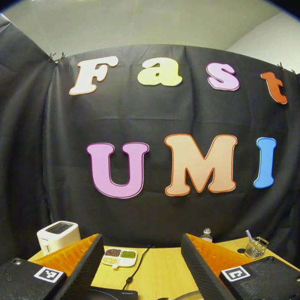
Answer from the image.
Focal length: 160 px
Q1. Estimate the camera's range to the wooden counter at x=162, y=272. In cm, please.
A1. 44.5

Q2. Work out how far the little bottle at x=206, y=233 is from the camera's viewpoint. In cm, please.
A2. 53.7

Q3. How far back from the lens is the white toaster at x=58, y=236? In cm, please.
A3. 46.8

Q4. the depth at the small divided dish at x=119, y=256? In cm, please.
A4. 54.6

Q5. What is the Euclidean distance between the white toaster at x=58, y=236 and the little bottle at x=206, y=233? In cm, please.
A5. 60.1

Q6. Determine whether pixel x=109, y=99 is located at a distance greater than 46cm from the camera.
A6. yes

